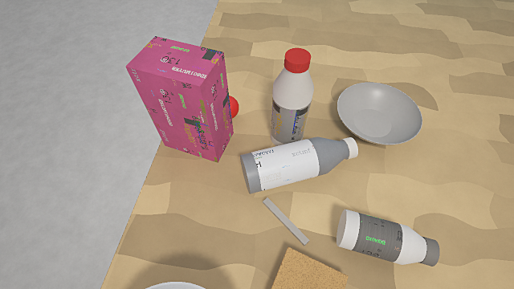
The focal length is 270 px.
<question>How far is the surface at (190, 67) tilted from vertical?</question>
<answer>About 90 deg.</answer>
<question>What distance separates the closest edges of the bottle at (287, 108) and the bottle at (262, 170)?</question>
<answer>About 1.1 cm.</answer>
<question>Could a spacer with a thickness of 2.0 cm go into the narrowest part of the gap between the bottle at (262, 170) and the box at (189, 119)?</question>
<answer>Yes.</answer>
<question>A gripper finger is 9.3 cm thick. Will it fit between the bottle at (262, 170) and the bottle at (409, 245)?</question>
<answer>No.</answer>
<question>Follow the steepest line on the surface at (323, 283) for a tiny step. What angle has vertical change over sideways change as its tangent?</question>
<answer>About 0 deg.</answer>
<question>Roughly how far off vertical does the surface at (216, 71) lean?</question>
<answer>About 0 deg.</answer>
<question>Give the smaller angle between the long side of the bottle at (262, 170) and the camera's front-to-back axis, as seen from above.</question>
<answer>About 74 deg.</answer>
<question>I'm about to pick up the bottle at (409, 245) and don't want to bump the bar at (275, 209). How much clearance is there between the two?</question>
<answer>About 3.3 cm.</answer>
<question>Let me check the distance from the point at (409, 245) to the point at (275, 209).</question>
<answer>About 15.7 cm.</answer>
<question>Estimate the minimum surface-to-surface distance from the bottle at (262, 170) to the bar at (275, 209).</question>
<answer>About 1.1 cm.</answer>
